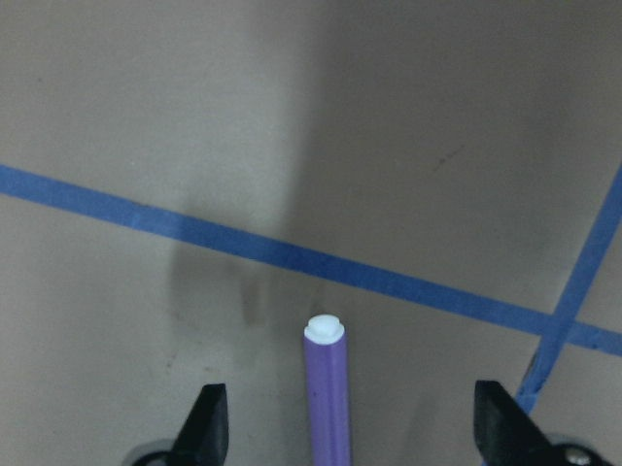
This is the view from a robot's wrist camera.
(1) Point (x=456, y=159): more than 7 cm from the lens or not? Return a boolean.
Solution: True
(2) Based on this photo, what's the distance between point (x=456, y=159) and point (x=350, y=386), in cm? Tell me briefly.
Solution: Somewhere around 10.1 cm.
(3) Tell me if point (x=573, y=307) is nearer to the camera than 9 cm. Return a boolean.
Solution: False
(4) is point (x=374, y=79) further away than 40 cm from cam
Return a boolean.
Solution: False
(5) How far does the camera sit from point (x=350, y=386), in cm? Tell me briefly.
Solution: Looks like 18.8 cm.
